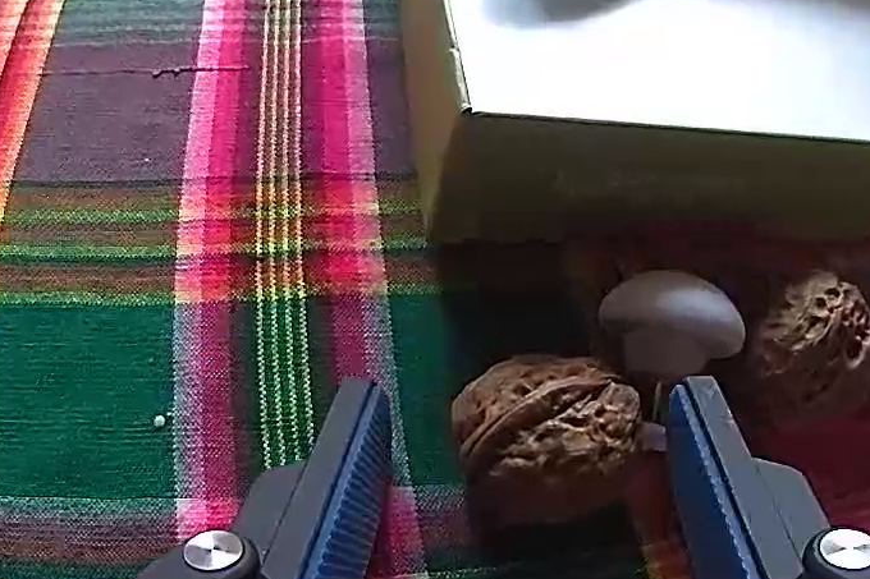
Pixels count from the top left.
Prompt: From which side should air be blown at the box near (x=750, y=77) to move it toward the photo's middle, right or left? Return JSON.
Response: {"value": "right"}

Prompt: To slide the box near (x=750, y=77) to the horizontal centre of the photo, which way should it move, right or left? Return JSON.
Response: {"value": "left"}

